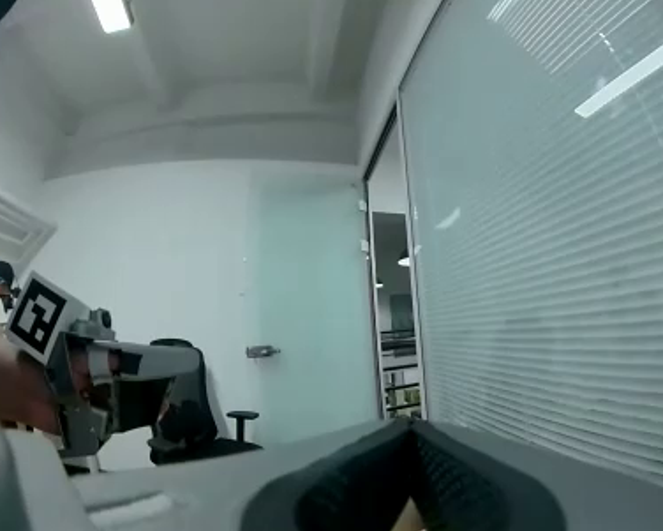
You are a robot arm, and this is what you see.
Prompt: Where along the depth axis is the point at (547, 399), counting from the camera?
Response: 40.7 centimeters

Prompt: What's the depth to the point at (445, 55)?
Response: 88.7 centimeters

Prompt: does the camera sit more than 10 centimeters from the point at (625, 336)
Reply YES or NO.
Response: YES

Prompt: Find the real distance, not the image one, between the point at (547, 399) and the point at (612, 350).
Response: 20.4 centimeters

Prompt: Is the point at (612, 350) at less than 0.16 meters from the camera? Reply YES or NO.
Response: NO

